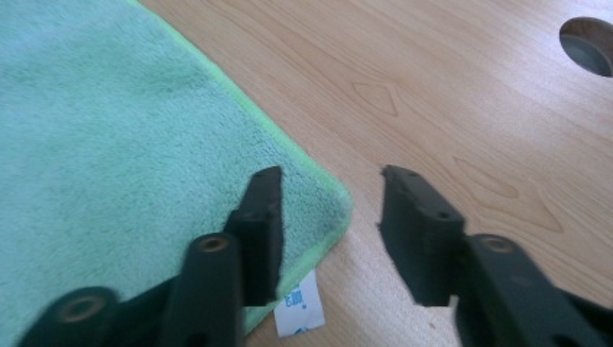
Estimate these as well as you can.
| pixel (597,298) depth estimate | 14.4 cm |
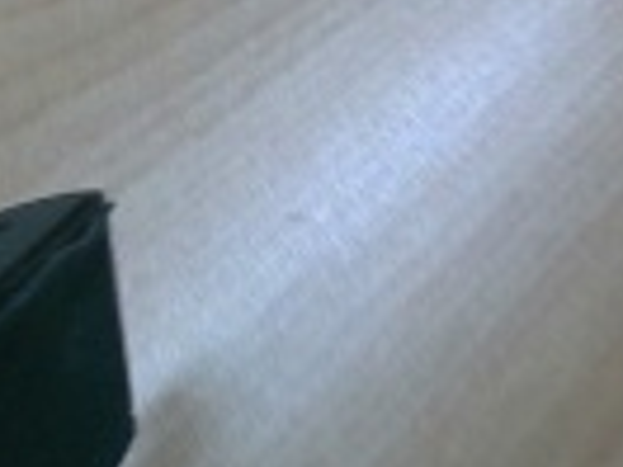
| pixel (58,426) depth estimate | 9.0 cm |
